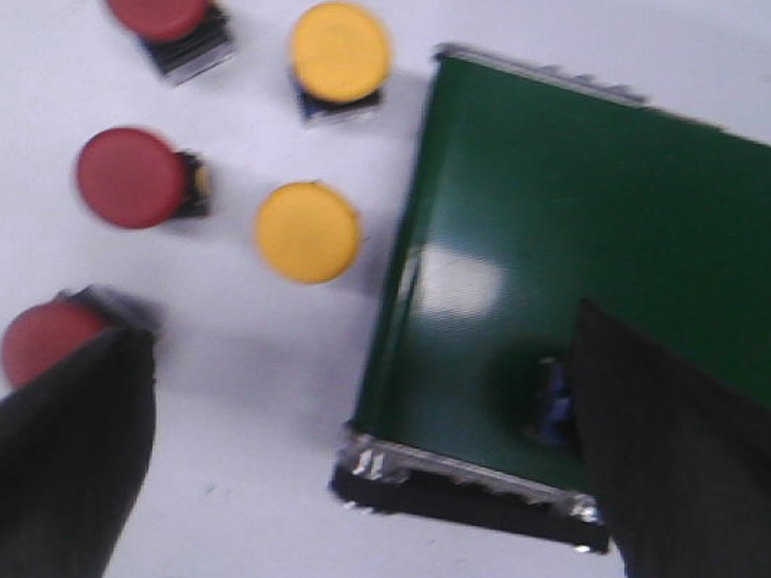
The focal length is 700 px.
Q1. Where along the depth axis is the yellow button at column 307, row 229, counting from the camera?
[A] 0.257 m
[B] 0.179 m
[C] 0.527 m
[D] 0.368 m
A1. A

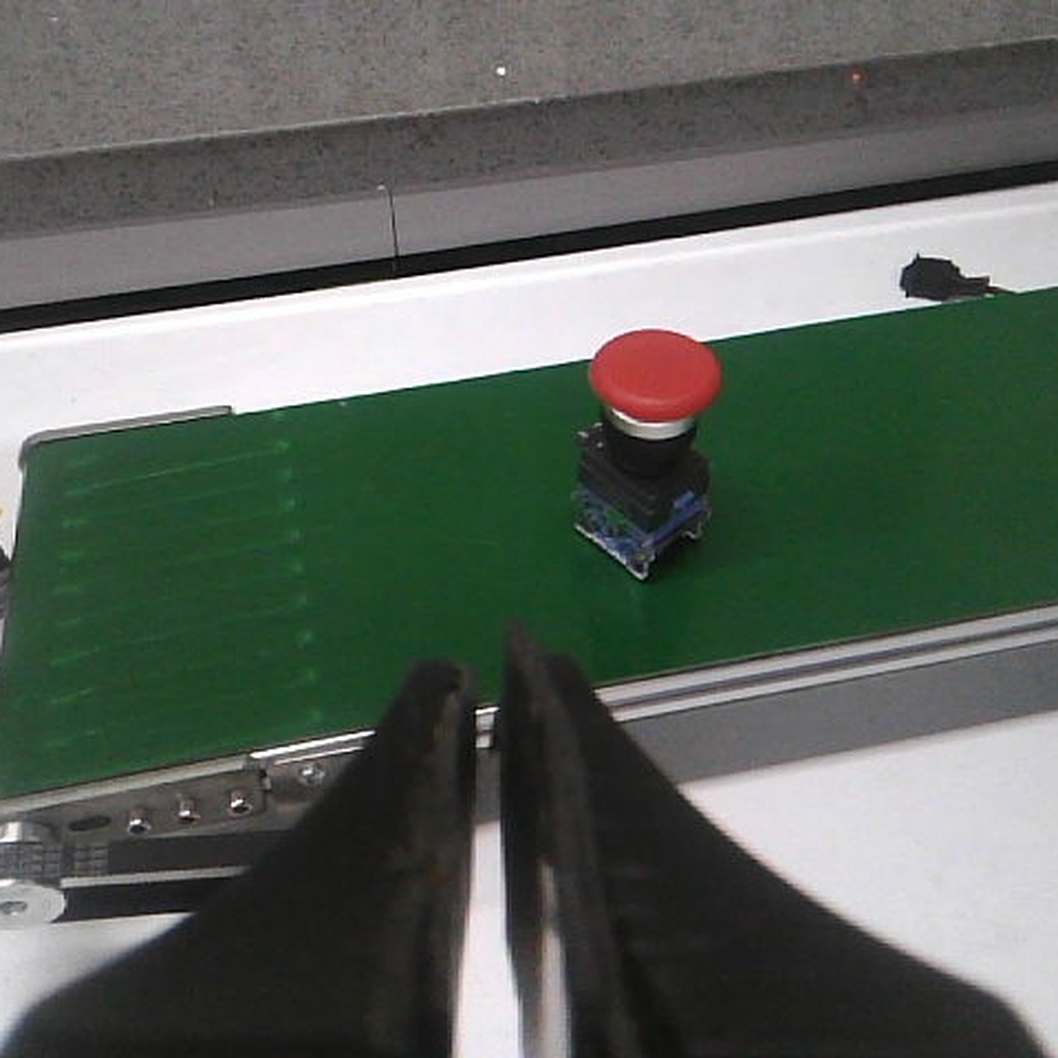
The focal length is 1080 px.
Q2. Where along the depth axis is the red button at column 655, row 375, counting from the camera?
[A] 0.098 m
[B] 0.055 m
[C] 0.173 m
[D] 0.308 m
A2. D

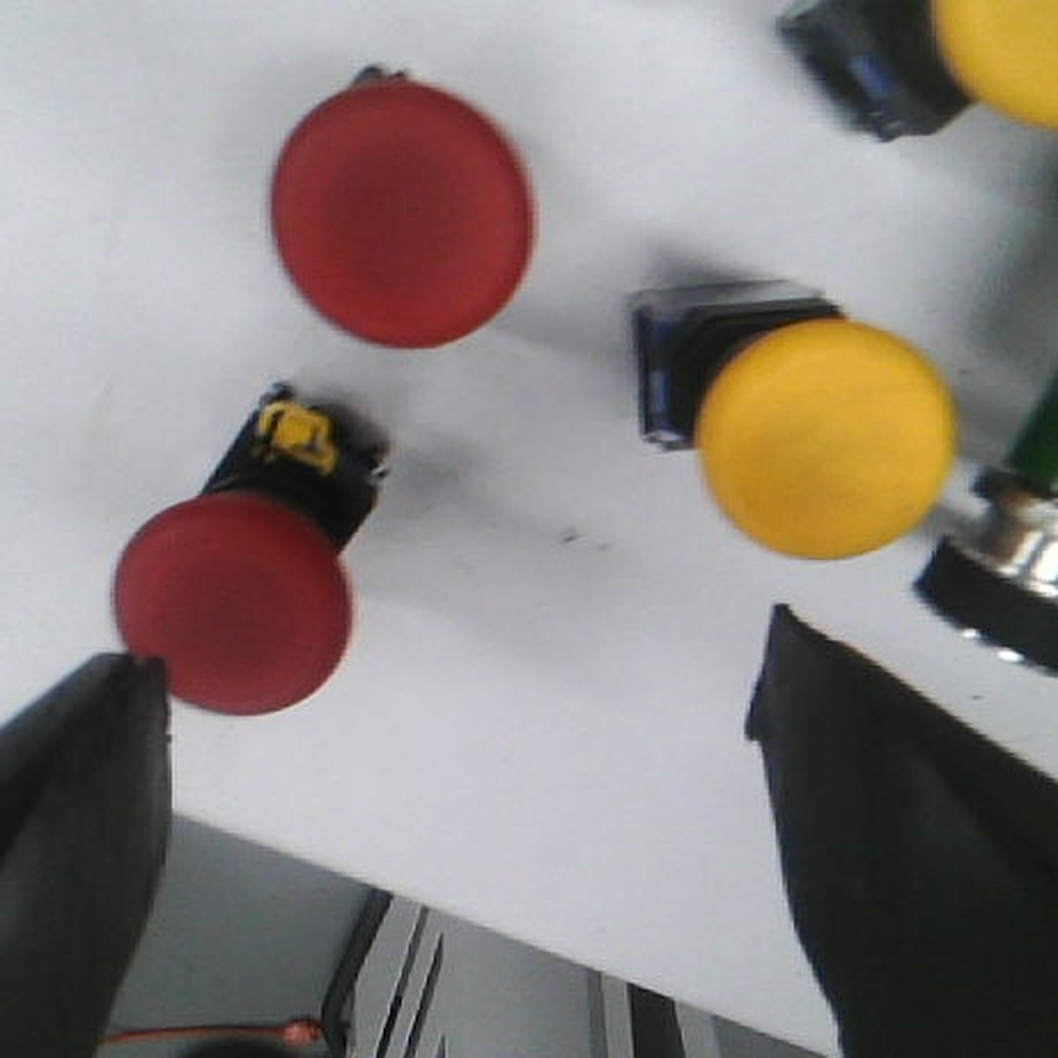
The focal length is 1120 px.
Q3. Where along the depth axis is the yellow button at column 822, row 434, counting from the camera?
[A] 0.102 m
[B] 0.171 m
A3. B

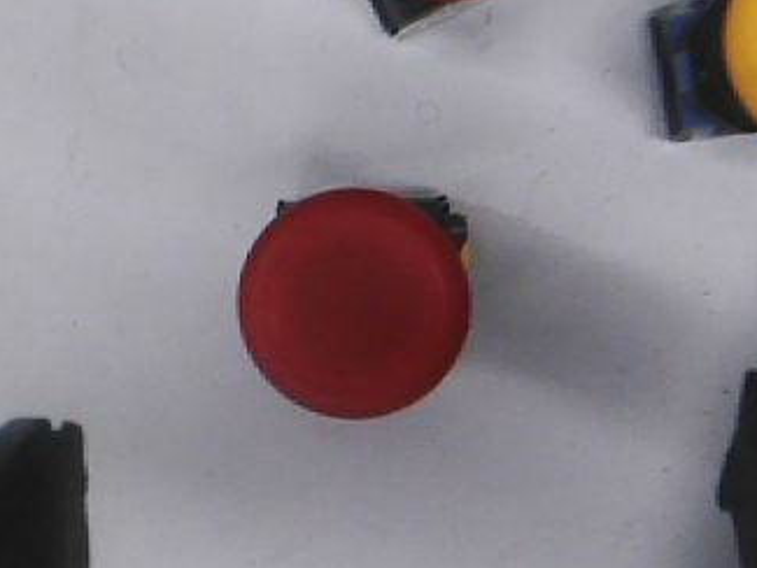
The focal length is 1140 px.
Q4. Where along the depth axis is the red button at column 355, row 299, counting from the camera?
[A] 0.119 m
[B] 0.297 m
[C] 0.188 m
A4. C

